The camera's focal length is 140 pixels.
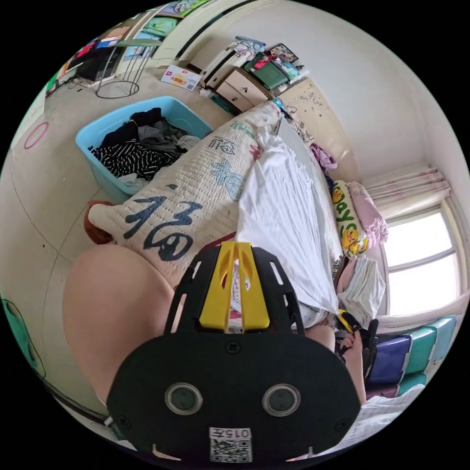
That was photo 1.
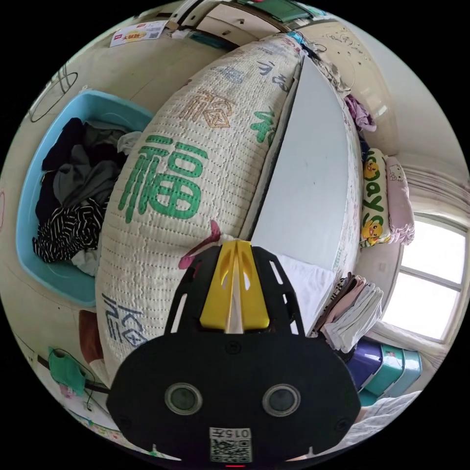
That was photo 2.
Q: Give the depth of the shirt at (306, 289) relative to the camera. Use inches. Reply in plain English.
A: Maybe 12.6 inches.
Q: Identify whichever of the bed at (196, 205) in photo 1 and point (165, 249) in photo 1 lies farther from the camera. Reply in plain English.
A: The more distant is the bed at (196, 205) in photo 1.
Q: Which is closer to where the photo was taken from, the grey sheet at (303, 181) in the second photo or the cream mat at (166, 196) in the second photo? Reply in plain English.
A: Should be the cream mat.
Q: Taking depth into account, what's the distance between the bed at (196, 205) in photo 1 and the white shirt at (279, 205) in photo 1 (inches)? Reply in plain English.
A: The distance is about 8.9 inches.
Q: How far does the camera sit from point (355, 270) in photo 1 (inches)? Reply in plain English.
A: About 24.6 inches.
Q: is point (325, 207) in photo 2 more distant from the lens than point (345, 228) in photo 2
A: No
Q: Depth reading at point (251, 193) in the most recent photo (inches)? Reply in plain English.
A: I'd estimate 7.5 inches.
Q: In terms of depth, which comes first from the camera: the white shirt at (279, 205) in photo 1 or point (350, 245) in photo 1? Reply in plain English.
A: The white shirt at (279, 205) in photo 1 is the nearer one.
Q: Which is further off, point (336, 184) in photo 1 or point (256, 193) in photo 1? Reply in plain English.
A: Point (336, 184) in photo 1 lies farther out.
